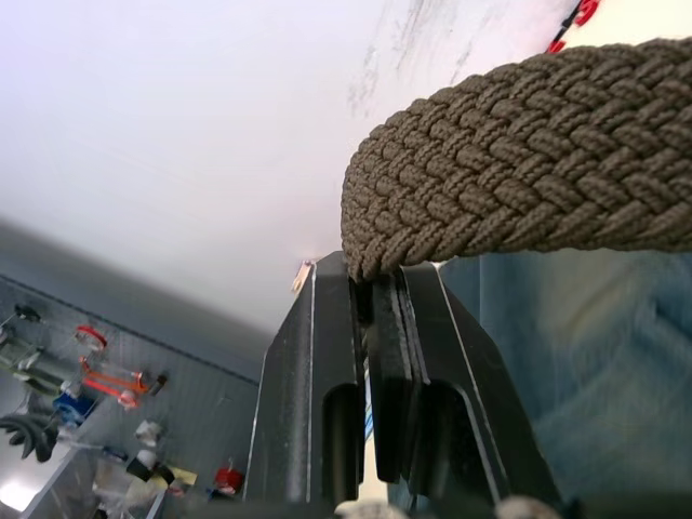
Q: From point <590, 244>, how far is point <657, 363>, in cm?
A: Roughly 20.6 cm in a straight line.
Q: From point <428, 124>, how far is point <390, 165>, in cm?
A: Roughly 0.9 cm in a straight line.
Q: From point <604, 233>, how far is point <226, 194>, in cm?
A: Roughly 83.6 cm in a straight line.
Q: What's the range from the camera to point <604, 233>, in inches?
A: 2.4 in, roughly.
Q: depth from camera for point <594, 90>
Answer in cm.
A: Depth: 6.3 cm.
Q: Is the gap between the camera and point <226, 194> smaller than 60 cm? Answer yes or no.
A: No
